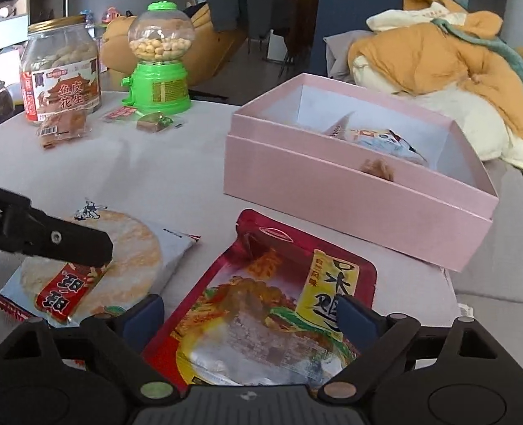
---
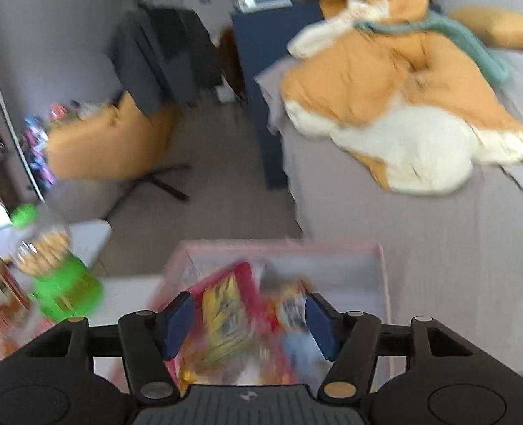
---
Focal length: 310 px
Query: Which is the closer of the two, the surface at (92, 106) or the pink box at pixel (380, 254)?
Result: The pink box at pixel (380, 254) is nearer.
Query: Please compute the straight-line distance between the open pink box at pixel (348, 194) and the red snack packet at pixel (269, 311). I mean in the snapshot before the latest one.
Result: Roughly 10.0 cm in a straight line.
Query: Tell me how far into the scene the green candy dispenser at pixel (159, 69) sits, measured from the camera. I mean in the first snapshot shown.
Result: Around 34.2 cm.
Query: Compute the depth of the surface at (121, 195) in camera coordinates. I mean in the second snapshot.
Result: Somewhere near 188.2 cm.
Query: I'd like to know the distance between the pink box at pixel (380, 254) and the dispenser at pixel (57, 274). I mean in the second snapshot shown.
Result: Just about 35.0 cm.
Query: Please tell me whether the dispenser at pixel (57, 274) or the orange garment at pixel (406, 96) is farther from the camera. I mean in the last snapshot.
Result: The more distant is the orange garment.
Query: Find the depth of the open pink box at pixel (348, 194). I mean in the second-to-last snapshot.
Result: About 20.1 cm from the camera.
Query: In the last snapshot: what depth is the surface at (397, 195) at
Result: The depth is 54.8 cm.
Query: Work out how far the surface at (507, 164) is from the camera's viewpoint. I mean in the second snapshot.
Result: Estimated at 56.0 cm.
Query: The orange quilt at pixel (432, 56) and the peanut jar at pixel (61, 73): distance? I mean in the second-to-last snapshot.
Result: They're about 87.7 cm apart.
